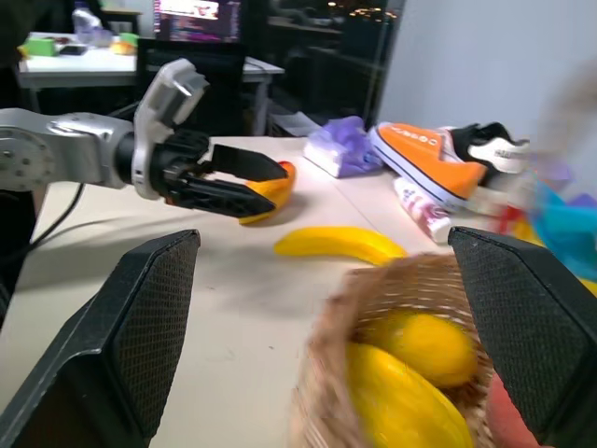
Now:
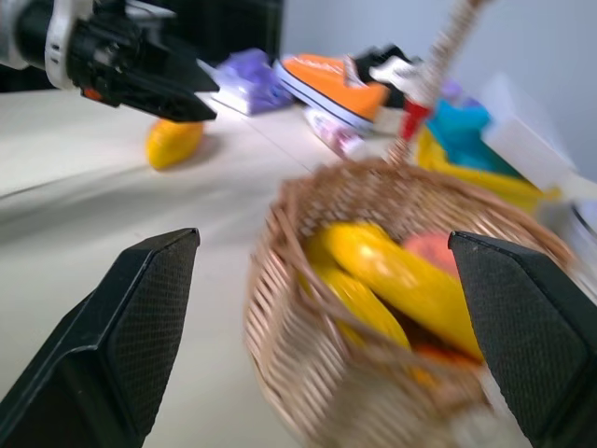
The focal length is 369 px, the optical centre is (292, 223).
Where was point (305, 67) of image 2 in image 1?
[400, 136]
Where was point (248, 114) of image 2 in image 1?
[337, 177]
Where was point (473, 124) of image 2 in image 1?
[585, 226]
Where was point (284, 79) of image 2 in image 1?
[378, 146]
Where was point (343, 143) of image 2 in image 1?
[430, 219]
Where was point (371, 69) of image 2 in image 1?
[470, 147]
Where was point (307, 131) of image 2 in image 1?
[393, 200]
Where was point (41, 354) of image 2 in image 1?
on the gripper
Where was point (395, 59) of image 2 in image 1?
[497, 140]
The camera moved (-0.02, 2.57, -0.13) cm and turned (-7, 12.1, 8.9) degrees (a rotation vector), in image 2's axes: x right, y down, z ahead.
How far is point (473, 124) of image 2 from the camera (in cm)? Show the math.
Match in image 1: (585, 226)
Lens distortion: small
Corrected for the turn = (585, 226) rotated by (7, -12.1, -8.9) degrees = (472, 149)
Parallax in y = 149 − 124 = 25 px
Pixels from centre = 149 − 223 = -74 px
Depth = (focal length × move down − pixels from centre × move ahead) ÷ parallax = (369 × 2.57 − (-74) × (-0.13)) ÷ 25 = (948.33 − 9.62) ÷ 25 = 938.71 ÷ 25 = 37.5 cm
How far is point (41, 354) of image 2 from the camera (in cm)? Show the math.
Match in image 1: it moves with the camera, so can't triangulate
Estimated depth ≈ 5.6 cm
